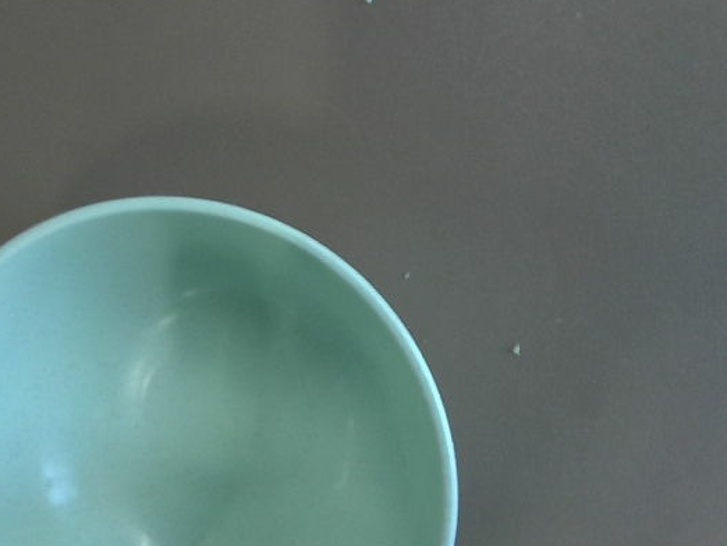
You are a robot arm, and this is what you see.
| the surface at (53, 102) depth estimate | 7.5 inches |
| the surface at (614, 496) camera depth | 7.3 inches |
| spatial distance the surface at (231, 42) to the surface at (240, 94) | 0.6 inches |
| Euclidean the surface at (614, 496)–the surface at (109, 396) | 5.8 inches |
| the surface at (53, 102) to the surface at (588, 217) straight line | 6.3 inches |
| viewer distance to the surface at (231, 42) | 7.2 inches |
